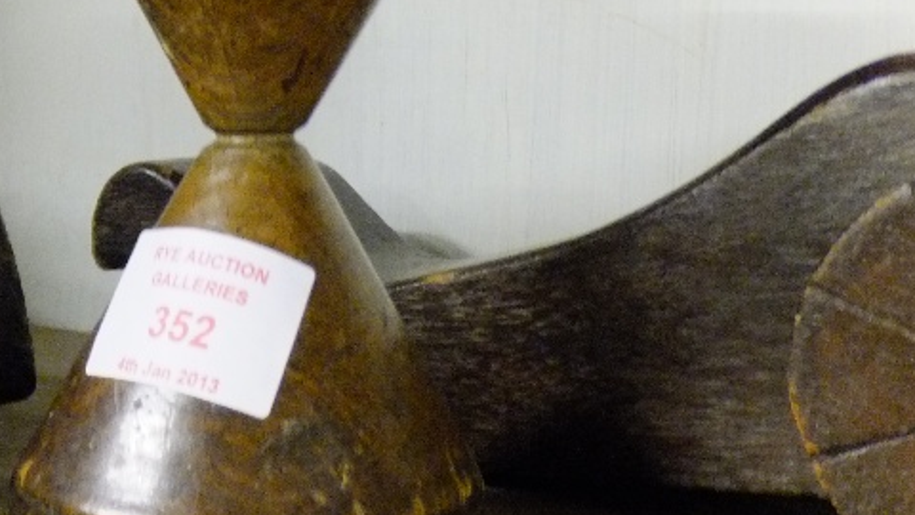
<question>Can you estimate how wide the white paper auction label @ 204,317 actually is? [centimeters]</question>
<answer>Roughly 3.4 cm</answer>
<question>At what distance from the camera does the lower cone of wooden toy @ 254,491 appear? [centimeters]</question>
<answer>Roughly 26.4 cm</answer>
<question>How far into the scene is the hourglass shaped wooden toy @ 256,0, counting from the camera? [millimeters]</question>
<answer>Roughly 281 mm</answer>
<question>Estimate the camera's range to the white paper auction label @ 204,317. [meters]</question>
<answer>Roughly 0.275 m</answer>
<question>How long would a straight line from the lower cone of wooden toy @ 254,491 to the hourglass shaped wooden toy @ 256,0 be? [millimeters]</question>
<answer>Roughly 78 mm</answer>
